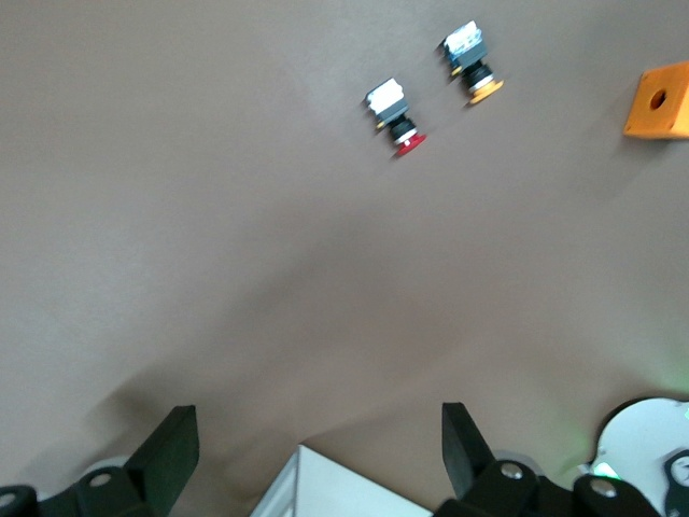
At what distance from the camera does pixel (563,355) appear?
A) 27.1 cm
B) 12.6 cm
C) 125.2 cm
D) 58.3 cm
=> D
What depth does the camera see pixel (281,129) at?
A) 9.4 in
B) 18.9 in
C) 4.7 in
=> B
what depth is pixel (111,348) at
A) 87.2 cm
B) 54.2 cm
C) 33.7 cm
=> B
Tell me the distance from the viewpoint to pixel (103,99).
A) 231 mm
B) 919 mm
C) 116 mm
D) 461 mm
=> D
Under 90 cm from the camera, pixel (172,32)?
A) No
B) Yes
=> B
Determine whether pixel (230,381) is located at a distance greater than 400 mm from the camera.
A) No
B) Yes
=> B
